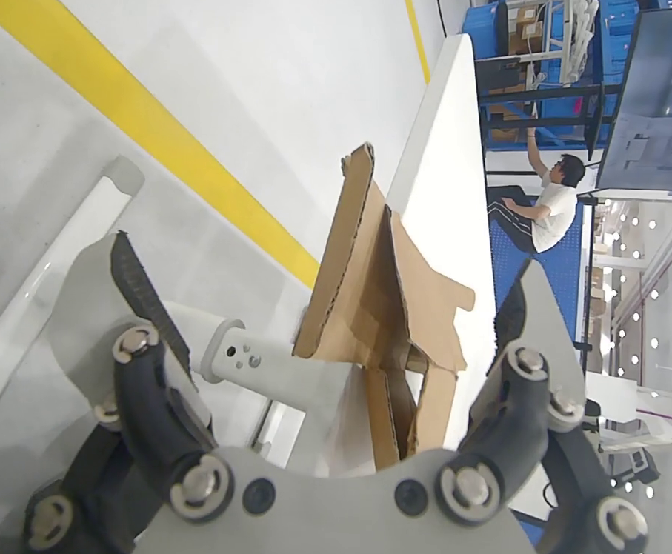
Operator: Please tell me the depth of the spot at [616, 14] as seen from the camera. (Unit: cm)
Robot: Its depth is about 249.7 centimeters.
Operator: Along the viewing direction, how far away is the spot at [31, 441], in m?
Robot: It's about 0.557 meters away.
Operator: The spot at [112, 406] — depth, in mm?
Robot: I'd estimate 85 millimeters.
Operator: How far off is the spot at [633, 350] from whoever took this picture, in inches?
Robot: The camera is 190.7 inches from the spot at [633, 350].
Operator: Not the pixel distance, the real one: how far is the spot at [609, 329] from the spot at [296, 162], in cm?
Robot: ~568.8 centimeters
